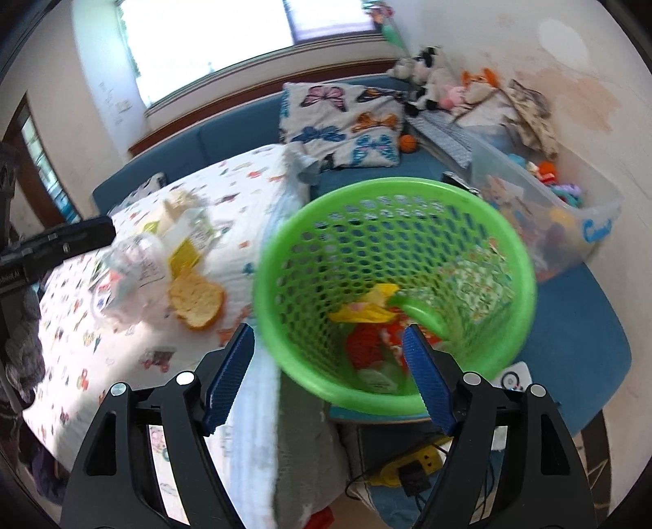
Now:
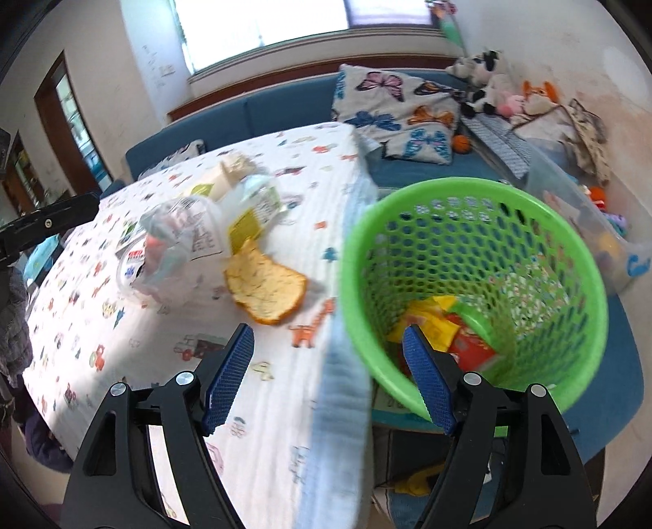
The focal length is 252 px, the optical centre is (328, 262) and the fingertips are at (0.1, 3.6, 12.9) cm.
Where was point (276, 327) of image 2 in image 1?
[209, 332]
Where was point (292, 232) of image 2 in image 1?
[223, 254]
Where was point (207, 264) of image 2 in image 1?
[153, 289]
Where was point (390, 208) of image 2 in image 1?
[303, 219]
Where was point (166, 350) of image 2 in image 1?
[133, 363]
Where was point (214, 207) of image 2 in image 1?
[157, 242]
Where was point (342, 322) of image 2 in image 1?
[255, 324]
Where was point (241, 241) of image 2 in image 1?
[180, 267]
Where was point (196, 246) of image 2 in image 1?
[143, 275]
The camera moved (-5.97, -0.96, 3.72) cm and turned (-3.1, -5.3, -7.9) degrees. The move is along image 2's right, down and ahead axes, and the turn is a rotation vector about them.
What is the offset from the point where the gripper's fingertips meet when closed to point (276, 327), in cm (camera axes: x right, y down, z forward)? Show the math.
In image 1: (209, 332)
Lens distortion: too large to triangulate
Depth ≈ 18.6 cm
Right of the camera ≈ -4.0 cm
Down from the camera ≈ 5.0 cm
From the fingertips = (right, down, depth) − fingertips = (-4.0, 5.0, 18.6) − (0.1, 3.6, 12.9) = (-4.1, 1.4, 5.7) cm
Between the fingers? no
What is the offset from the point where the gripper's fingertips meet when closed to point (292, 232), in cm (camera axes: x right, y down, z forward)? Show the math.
In image 1: (223, 254)
Lens distortion: too large to triangulate
Depth ≈ 25.8 cm
Right of the camera = (x − centre x) × depth / focal length = (292 − 328) × 25.8 / 252 = -3.7 cm
Down from the camera = (y − centre y) × depth / focal length = (232 − 262) × 25.8 / 252 = -3.1 cm
From the fingertips = (right, down, depth) − fingertips = (-3.7, -3.1, 25.8) − (0.1, 3.6, 12.9) = (-3.8, -6.7, 12.9) cm
Between the fingers? no
